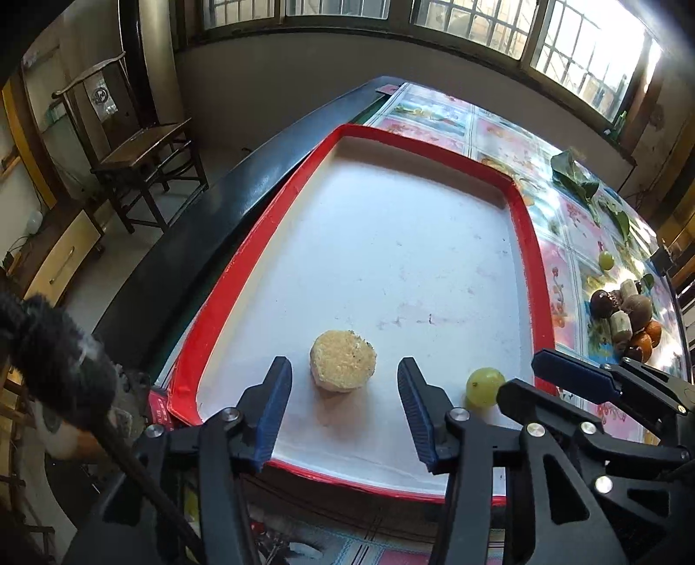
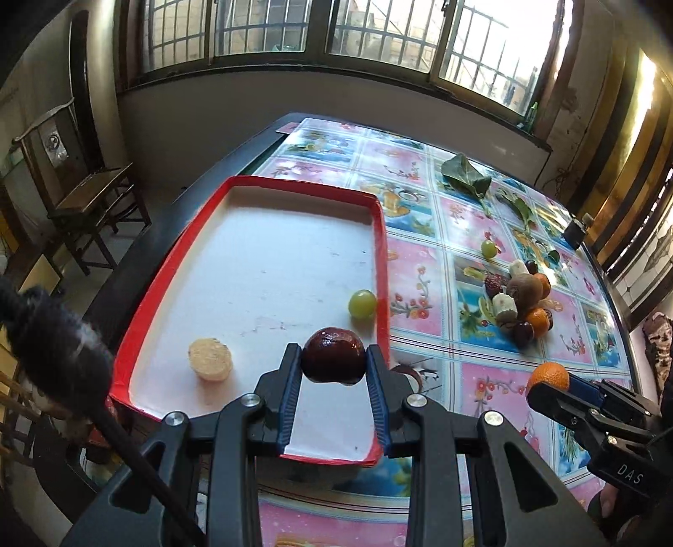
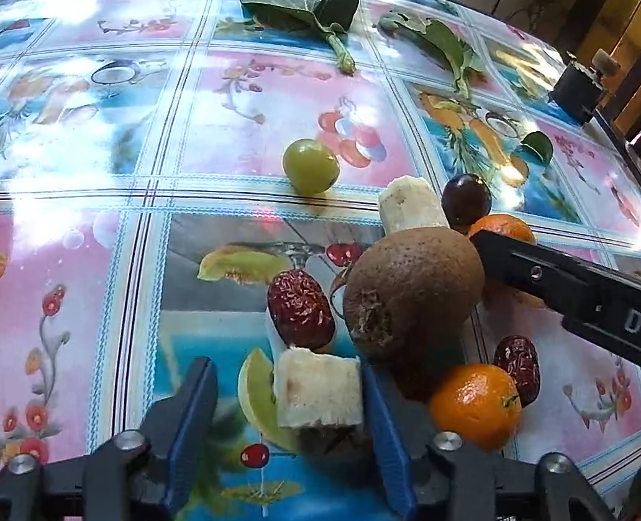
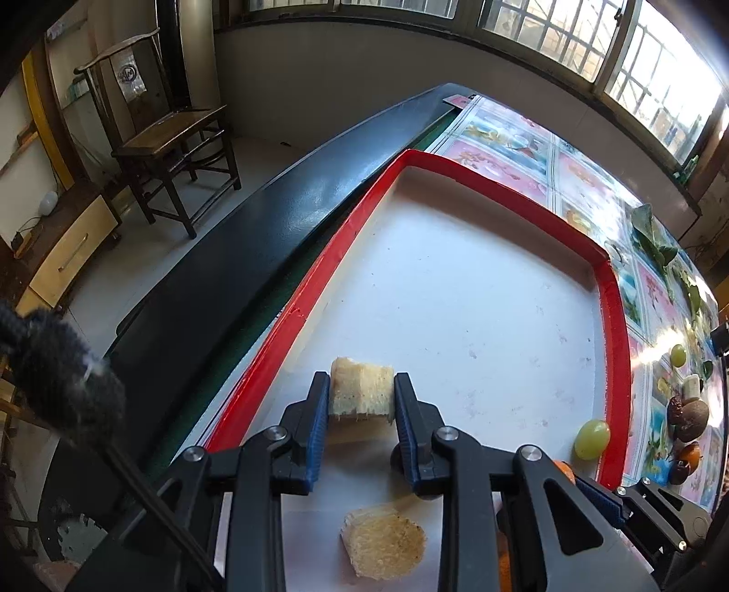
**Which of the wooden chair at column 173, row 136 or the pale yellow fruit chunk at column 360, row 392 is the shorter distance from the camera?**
pale yellow fruit chunk

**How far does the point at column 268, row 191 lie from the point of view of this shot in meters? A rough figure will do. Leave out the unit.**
0.19

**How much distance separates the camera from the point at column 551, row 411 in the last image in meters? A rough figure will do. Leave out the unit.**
0.13

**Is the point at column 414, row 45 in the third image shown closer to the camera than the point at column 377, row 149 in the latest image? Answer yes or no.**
no

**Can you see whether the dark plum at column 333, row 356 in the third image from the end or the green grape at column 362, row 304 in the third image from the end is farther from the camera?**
green grape

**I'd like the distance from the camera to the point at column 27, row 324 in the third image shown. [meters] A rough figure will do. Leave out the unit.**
0.11

